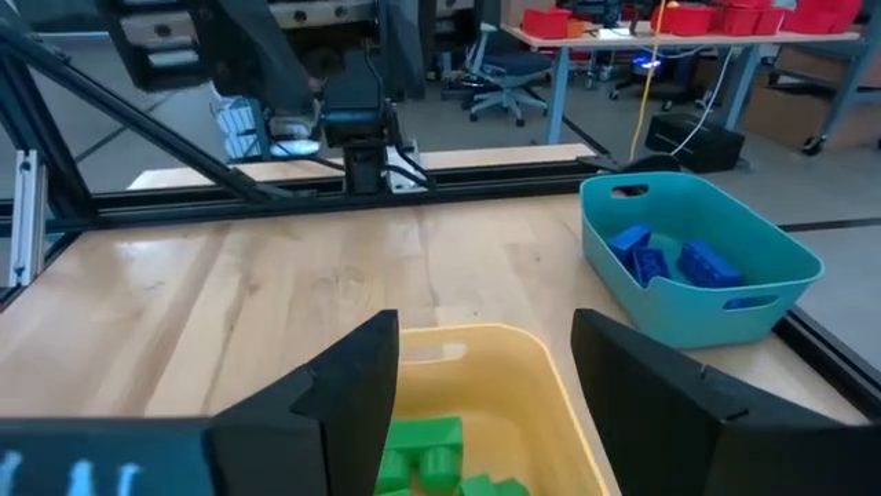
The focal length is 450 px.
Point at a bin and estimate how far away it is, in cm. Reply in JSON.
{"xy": [693, 317], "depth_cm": 34.3}
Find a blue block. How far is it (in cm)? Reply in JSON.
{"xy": [702, 263], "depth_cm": 42.3}
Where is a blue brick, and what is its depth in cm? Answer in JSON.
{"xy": [635, 239], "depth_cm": 45.3}
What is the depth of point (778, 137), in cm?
291.3
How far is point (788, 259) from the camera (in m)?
0.367
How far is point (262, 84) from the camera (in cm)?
18.3
